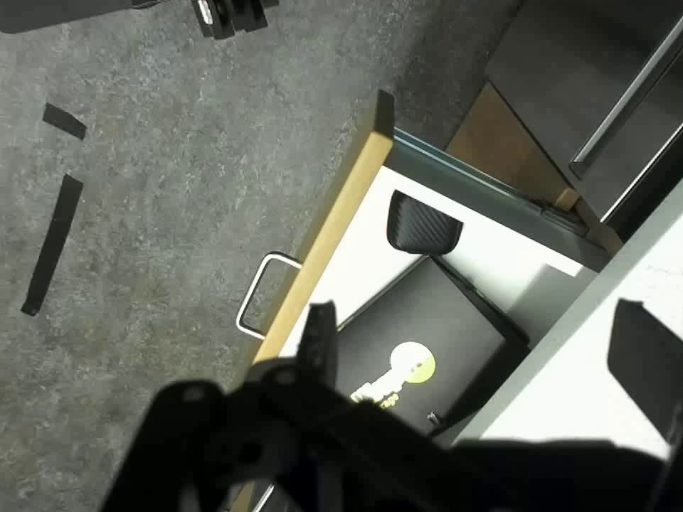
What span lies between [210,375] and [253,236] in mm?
523

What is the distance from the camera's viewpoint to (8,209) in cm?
142.8

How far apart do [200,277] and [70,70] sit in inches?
23.14

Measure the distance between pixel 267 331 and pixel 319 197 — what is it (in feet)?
2.860

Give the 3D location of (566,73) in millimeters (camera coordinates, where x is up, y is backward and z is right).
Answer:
(210, -588, 259)

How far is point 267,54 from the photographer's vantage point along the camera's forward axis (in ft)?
3.845

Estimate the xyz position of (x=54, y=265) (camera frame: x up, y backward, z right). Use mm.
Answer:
(-27, -1501, -795)

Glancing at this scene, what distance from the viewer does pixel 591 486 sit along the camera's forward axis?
0.084m

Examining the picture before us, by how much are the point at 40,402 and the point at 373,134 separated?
5.902ft

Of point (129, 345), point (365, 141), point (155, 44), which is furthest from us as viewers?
point (129, 345)

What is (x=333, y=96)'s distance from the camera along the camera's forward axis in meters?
1.202

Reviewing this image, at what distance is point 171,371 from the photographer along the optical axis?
1.655 m

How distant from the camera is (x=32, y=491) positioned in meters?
1.981

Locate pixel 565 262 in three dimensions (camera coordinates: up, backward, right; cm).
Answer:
(-0.5, -45.6, 20.1)

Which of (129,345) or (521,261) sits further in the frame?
(129,345)

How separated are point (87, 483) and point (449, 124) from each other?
5.853ft

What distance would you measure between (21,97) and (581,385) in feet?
4.477

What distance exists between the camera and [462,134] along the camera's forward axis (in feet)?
3.602

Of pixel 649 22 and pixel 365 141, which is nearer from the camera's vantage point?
pixel 365 141

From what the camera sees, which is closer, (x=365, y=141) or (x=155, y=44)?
(x=365, y=141)

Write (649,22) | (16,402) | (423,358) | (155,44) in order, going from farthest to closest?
(16,402)
(155,44)
(423,358)
(649,22)

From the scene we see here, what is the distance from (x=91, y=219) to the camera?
4.657 feet

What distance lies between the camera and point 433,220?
19.81 inches
